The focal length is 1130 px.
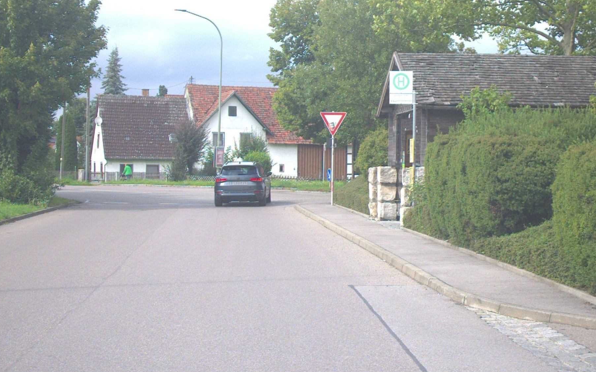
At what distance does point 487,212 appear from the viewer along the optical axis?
16.0 metres

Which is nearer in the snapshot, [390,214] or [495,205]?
[495,205]

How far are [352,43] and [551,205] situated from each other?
2188 centimetres

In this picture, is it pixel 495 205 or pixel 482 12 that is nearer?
pixel 495 205

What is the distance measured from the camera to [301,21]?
54.0 m

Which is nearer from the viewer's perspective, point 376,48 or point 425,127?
point 425,127

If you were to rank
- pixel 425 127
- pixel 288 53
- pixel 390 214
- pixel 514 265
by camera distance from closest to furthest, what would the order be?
pixel 514 265, pixel 425 127, pixel 390 214, pixel 288 53

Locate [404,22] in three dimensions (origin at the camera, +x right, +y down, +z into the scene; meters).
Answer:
(3.42, -5.23, 36.21)

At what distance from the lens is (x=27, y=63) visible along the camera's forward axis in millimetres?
36616

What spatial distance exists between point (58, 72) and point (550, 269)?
26.7m

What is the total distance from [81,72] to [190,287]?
1012 inches

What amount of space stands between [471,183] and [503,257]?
1700 millimetres

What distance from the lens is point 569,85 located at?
24166 mm

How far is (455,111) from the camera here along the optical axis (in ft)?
76.6

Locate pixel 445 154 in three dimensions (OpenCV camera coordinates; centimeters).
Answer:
(248, -53, 1890)

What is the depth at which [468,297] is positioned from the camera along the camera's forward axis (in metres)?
12.2

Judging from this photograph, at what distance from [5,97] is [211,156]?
1527 inches

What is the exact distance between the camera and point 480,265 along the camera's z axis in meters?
15.7

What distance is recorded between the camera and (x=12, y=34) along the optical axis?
3767cm

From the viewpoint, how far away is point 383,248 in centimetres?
1876

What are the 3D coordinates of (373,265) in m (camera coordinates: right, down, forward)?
(1.14, 1.19, 17.13)

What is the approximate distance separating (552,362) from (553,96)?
611 inches

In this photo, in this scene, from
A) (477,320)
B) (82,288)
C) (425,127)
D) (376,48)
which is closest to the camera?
(477,320)
